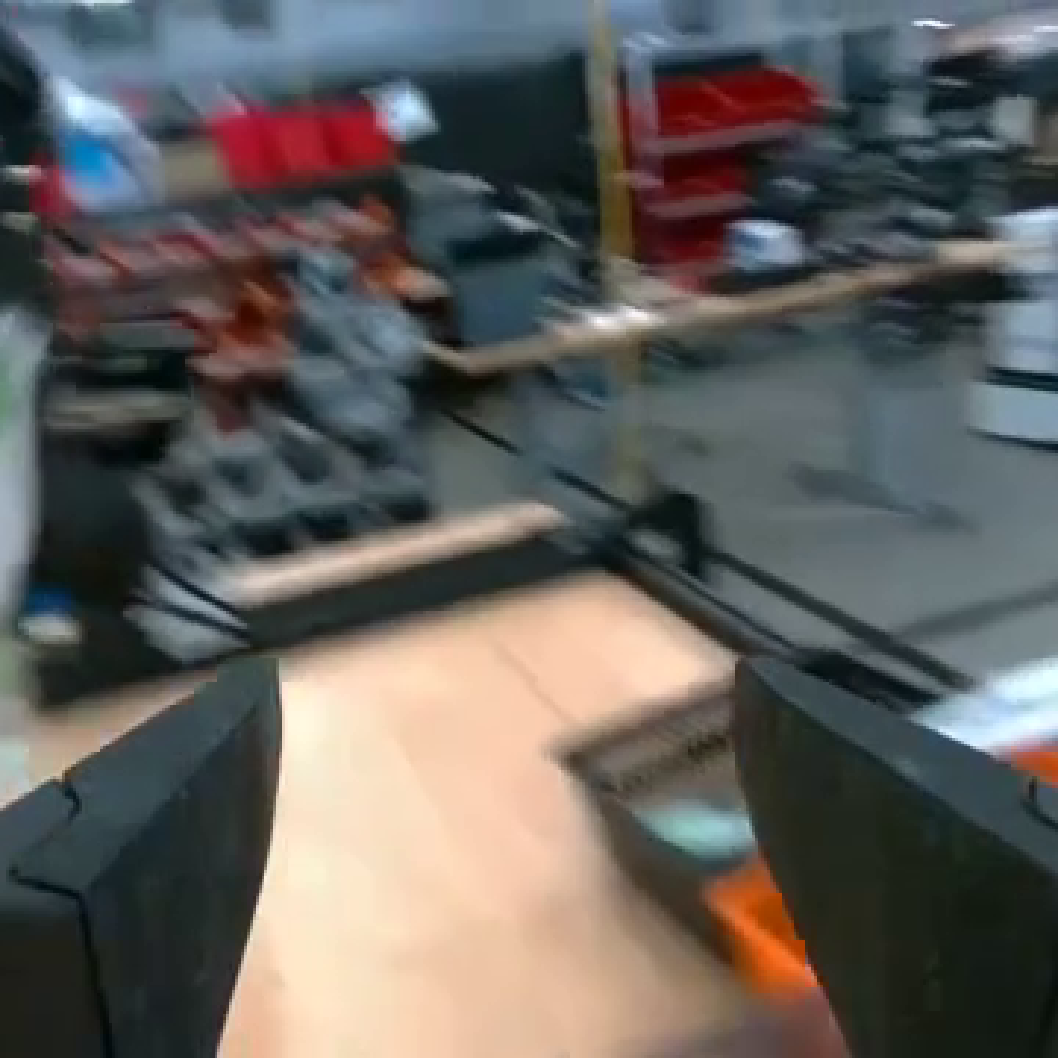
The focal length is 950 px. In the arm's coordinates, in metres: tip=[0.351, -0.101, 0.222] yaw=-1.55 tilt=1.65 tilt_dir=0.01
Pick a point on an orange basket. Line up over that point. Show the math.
Orange basket: pixel (742, 897)
Spot straight below the gripper: below the image
Error right in the image ≈ 0.073 m
Error up in the image ≈ 0.163 m
Image right, in the arm's axes = (cos(yaw), sin(yaw)) = (cos(-1.55), sin(-1.55)) = (0.021, -1.000)
Image up, in the arm's axes = (-sin(yaw), cos(yaw)) = (1.000, 0.021)
Move = error right * image right + error up * image up = 0.073 * (0.021, -1.000) + 0.163 * (1.000, 0.021) = (0.165, -0.070) m
Target = tip + move = (0.351, -0.101) + (0.165, -0.070) = (0.516, -0.171) m
Length of the move = sqrt(0.165^2 + (-0.070)^2) = 0.179 m
Already lined up (within 0.02 m)? 0.179 >= 0.02, so no
